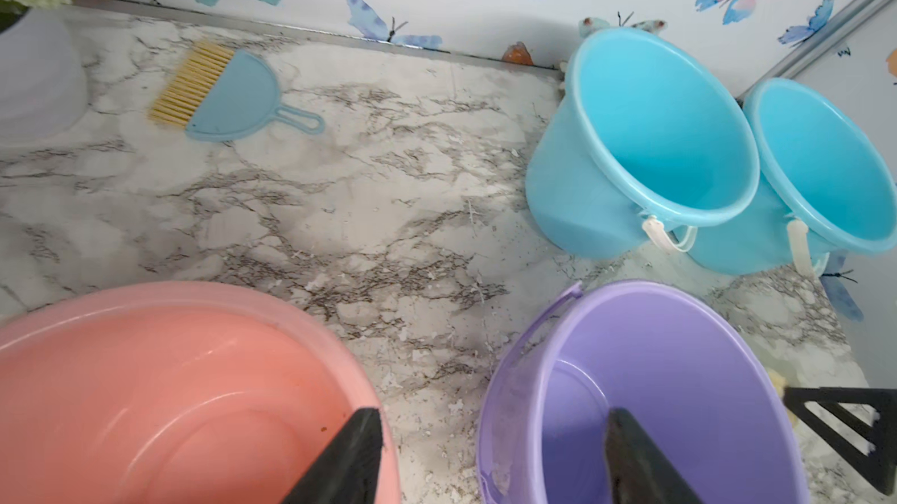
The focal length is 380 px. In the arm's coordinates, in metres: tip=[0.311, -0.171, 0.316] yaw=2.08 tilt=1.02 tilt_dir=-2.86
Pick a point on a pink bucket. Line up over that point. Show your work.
Pink bucket: pixel (172, 294)
Spot straight below the gripper: (377, 433)
Gap right in the image ~ -0.118 m
Gap up in the image ~ 0.053 m
Image right, in the arm's axes = (cos(yaw), sin(yaw)) = (cos(2.08), sin(2.08)) = (-0.487, 0.873)
Image up, in the arm's axes = (-sin(yaw), cos(yaw)) = (-0.873, -0.487)
Move = gap right * image right + gap up * image up = -0.118 * (-0.487, 0.873) + 0.053 * (-0.873, -0.487) = (0.011, -0.129) m
Target = tip + move = (0.311, -0.171) + (0.011, -0.129) = (0.322, -0.300) m
Length of the move = sqrt(0.011**2 + (-0.129)**2) = 0.129 m
Already lined up (within 0.02 m)? 0.129 >= 0.02, so no
